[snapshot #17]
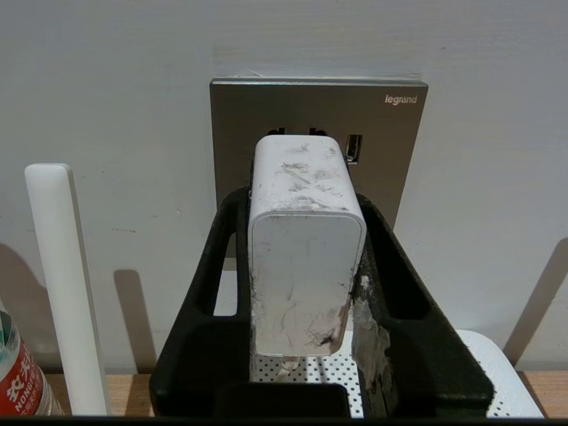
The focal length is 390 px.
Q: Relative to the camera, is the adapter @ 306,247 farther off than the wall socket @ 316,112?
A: nope
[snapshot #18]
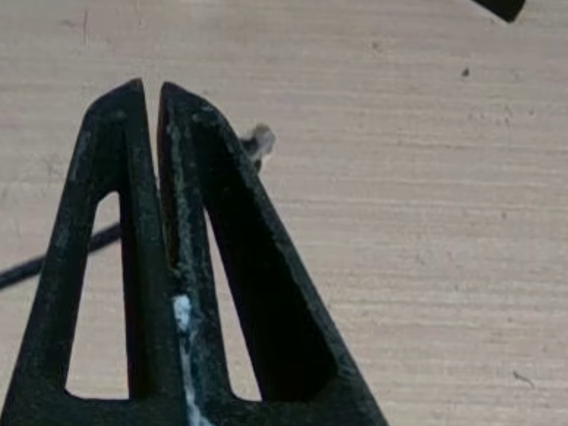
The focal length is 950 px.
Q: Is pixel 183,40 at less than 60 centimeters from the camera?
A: yep
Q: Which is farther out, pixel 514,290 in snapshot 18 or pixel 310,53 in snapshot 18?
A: pixel 310,53 in snapshot 18
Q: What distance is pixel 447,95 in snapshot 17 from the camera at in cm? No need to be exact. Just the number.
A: 16
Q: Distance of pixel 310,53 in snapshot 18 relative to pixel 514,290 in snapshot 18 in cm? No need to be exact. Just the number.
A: 14
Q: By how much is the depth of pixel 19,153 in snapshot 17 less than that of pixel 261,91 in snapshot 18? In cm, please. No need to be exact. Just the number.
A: 26
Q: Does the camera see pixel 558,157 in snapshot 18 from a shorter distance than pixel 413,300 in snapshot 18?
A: nope
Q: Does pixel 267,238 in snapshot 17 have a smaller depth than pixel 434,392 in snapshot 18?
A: yep
